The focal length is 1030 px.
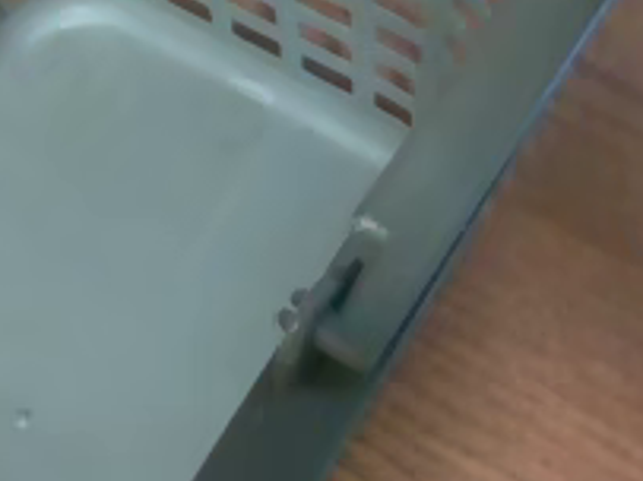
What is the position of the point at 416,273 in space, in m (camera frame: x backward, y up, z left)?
(-0.158, -0.005, -0.015)

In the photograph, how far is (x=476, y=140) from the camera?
165mm

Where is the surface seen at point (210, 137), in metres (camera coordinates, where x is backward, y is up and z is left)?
(-0.459, 0.046, 0.048)

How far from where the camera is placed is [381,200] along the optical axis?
161 mm

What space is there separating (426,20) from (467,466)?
0.18 meters

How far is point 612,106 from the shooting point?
18.56 inches

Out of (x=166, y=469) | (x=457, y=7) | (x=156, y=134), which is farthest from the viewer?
(x=156, y=134)

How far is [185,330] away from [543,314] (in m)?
0.15

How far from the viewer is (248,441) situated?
0.16 m

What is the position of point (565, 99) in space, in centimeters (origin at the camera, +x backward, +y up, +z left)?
(-47.4, 6.6, -11.4)

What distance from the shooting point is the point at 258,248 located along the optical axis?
44.3 centimetres

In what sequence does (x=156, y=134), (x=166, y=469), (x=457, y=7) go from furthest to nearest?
(x=156, y=134) > (x=166, y=469) > (x=457, y=7)

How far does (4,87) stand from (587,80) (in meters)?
0.27

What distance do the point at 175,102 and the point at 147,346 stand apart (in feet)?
0.36

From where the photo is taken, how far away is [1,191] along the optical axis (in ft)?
1.51

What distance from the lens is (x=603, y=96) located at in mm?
473

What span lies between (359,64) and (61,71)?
0.481 ft

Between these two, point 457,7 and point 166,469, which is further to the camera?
point 166,469

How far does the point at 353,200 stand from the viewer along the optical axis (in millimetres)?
445

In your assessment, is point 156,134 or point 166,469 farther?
point 156,134

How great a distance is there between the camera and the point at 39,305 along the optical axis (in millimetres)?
444

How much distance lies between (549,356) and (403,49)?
14.4cm
